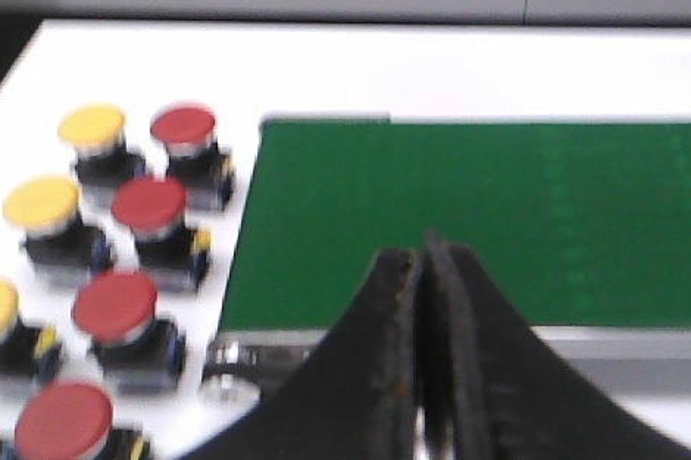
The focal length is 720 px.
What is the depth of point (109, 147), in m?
0.43
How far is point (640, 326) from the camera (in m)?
0.34
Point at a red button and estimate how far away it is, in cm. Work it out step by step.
Location: (66, 419)
Opposite edges: (16, 425), (111, 425)
Apparent size = 111 − 16 = 95 px
True size ≈ 3.9 cm
Distance from the camera = focal length × true size / apparent size = 720 × 3.9 / 95 = 29.6 cm
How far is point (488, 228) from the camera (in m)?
0.38
